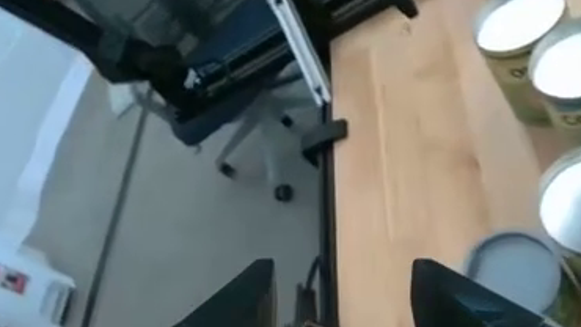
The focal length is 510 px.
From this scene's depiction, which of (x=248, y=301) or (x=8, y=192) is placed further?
(x=8, y=192)

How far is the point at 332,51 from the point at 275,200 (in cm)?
116.7

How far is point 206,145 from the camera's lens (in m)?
2.282

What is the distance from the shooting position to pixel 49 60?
127.86 inches

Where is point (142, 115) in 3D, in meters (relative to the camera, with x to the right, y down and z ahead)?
(-0.827, -0.264, 2.877)

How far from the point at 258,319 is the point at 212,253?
5.991 ft

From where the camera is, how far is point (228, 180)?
2.043 meters

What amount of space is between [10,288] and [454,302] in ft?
7.422

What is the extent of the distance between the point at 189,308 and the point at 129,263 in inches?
20.38

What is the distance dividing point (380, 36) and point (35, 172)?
9.380 ft

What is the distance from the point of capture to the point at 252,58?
76.0 cm

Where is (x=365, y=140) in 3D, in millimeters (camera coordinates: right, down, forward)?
(80, -24, 547)

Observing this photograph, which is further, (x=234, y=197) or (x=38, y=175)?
(x=38, y=175)

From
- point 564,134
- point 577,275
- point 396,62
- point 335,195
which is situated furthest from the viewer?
point 396,62

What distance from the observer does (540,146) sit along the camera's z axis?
413mm

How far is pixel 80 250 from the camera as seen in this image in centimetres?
248.6

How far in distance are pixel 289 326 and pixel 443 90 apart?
0.280m

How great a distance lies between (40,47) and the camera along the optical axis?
10.571 ft

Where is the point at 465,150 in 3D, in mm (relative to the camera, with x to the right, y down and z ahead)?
(159, -12, 459)

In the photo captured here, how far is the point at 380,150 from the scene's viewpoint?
524 mm

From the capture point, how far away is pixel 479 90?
0.487 metres

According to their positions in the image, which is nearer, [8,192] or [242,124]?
[242,124]

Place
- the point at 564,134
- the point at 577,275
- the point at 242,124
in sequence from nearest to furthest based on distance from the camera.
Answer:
the point at 577,275 → the point at 564,134 → the point at 242,124
